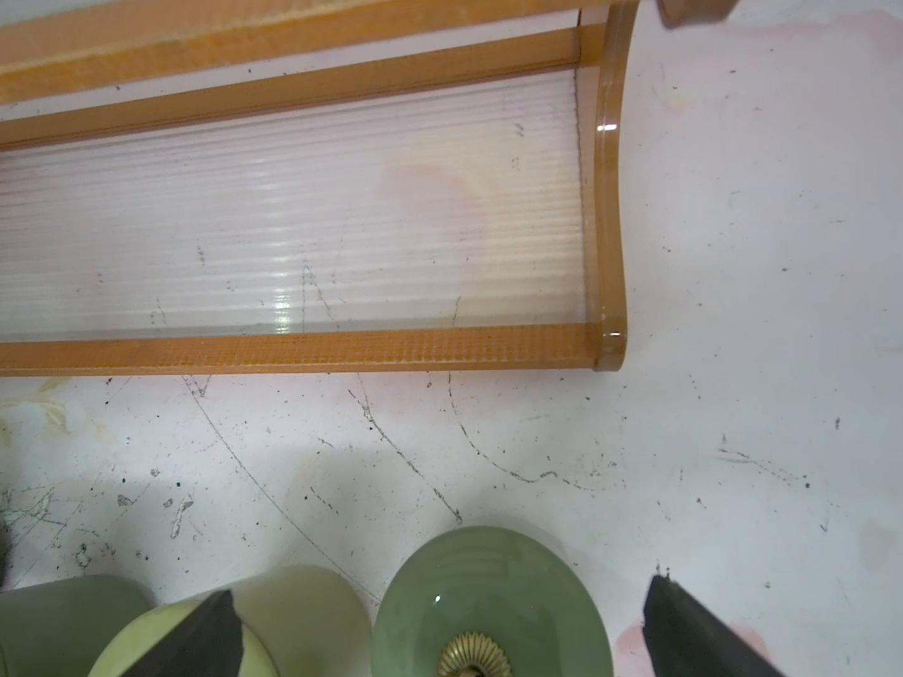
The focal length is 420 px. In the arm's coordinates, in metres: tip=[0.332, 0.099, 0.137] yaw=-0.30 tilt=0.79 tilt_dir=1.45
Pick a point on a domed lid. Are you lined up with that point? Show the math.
Domed lid: at (480, 594)
Spot straight below the gripper: (467, 579)
Gap right in the picture ≈ 0.004 m
Gap up in the picture ≈ -0.004 m
Picture right, in the arm's axes = (cos(yaw), sin(yaw)) = (cos(-0.30), sin(-0.30)) = (0.955, -0.296)
Picture up, in the arm's axes = (-sin(yaw), cos(yaw)) = (0.296, 0.955)
Move = gap right * picture right + gap up * picture up = 0.004 * (0.955, -0.296) + (-0.004) * (0.296, 0.955) = (0.003, -0.005) m
Target = tip + move = (0.332, 0.099) + (0.003, -0.005) = (0.335, 0.094) m
Distance to move = sqrt(0.003^2 + (-0.005)^2) = 0.006 m
Lined up (within 0.02 m)? 0.006 < 0.02, so yes
